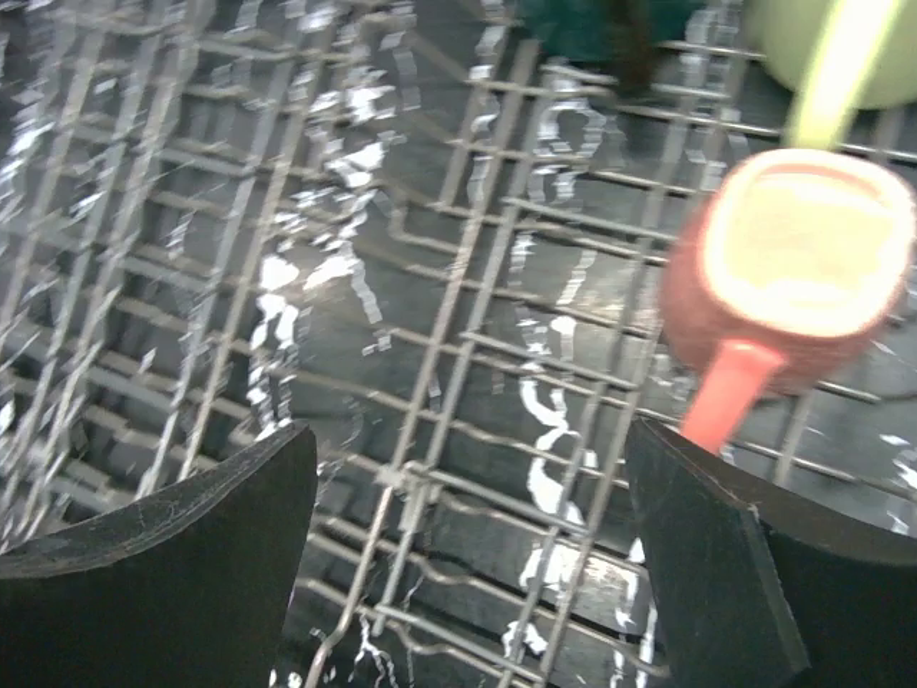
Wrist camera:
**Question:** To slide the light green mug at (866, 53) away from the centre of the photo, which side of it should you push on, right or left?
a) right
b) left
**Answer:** b) left

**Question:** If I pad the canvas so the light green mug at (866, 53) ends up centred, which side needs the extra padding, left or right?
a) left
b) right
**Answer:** b) right

